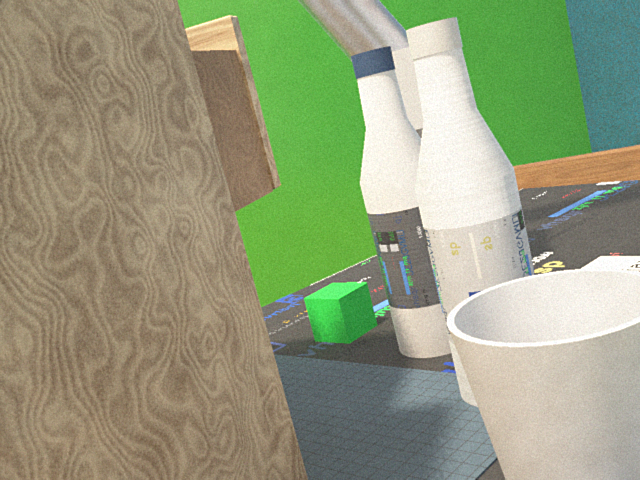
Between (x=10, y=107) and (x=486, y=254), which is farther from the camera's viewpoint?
(x=486, y=254)

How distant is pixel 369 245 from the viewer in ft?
12.69

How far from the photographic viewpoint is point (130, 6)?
308mm

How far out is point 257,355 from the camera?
1.197ft

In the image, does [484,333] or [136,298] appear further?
[484,333]

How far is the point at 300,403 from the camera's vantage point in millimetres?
522

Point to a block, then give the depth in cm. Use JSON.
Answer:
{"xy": [341, 312], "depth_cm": 62.0}

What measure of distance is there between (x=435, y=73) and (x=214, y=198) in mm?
154

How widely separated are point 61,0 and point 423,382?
34.7cm

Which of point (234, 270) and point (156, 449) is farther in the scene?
point (234, 270)

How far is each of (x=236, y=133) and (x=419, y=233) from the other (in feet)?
0.52

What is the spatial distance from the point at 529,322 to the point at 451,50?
163mm

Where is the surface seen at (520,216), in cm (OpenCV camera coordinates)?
(11.9, -1.4, 43.0)

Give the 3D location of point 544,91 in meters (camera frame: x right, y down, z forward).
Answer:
(1.249, -0.826, 4.047)

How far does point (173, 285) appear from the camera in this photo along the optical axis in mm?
302

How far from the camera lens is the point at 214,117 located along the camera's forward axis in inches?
16.84

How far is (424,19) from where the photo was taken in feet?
12.49

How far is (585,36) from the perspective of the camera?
3.94 m
